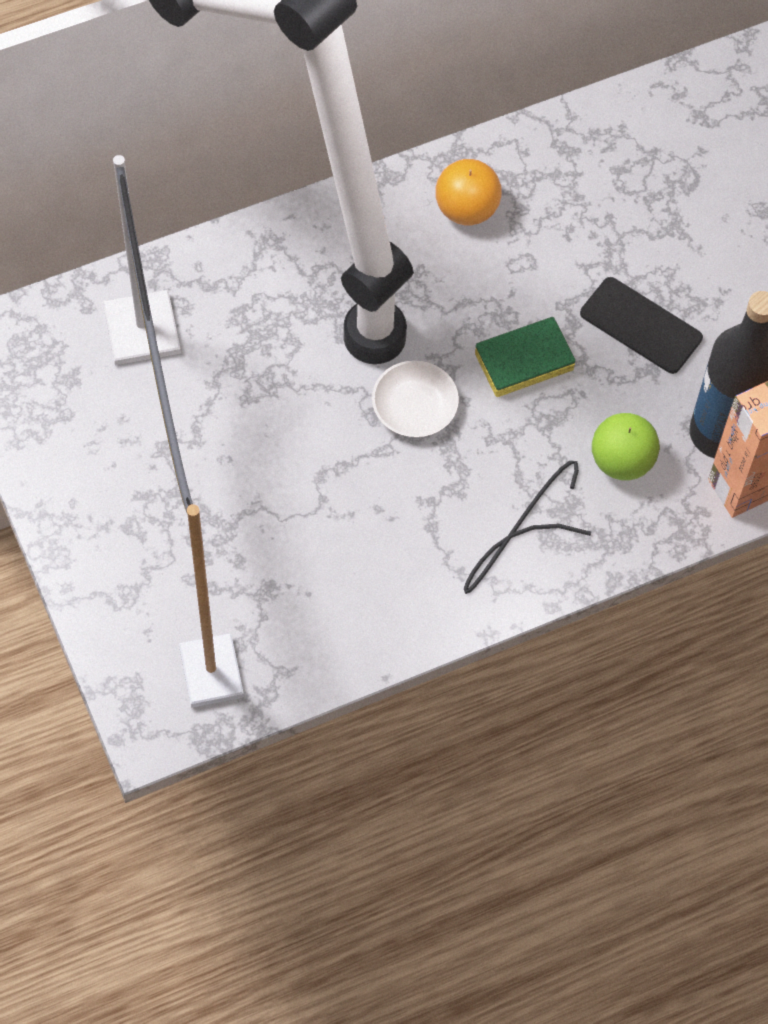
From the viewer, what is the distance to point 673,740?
3.607 meters

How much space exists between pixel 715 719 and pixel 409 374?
3.296 feet

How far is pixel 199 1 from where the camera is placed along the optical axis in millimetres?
2473

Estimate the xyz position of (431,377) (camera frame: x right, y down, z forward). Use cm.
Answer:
(5.7, -16.1, 287.2)

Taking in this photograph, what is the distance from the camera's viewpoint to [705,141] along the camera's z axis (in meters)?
3.038

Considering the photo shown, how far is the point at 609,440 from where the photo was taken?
277.6 cm

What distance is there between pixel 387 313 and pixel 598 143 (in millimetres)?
415

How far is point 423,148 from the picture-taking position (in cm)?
302.4

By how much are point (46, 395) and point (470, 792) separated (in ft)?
3.416

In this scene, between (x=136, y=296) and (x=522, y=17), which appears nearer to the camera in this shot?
(x=136, y=296)

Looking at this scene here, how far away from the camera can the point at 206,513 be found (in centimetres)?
279.9

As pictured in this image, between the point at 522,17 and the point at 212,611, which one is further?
the point at 522,17

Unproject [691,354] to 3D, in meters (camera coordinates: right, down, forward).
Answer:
(0.371, -0.190, 2.901)

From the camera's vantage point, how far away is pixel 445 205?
293.2 cm

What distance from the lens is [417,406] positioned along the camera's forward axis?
286.1 cm

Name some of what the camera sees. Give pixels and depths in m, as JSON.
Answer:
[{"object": "bowl", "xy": [415, 398], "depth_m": 2.866}, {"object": "phone", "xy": [641, 325], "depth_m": 2.911}]

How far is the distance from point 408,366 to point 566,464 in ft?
0.733

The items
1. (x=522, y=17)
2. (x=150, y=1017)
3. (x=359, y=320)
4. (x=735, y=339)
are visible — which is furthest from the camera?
(x=150, y=1017)
